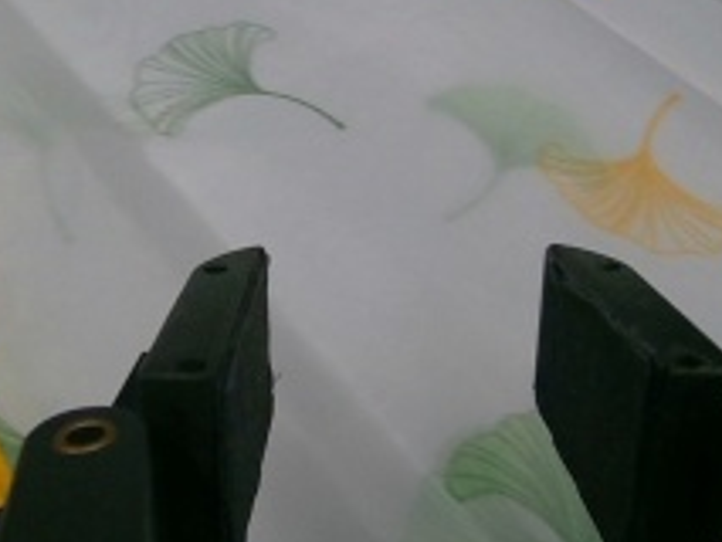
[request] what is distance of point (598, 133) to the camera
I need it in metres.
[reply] About 0.22 metres.
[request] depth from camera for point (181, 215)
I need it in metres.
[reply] About 0.19 metres.
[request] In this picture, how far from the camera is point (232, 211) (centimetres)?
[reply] About 19 centimetres.
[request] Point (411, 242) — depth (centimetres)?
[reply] About 19 centimetres.
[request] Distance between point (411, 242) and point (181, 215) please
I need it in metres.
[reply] About 0.06 metres.
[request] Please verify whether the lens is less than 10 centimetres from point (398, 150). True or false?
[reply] False.
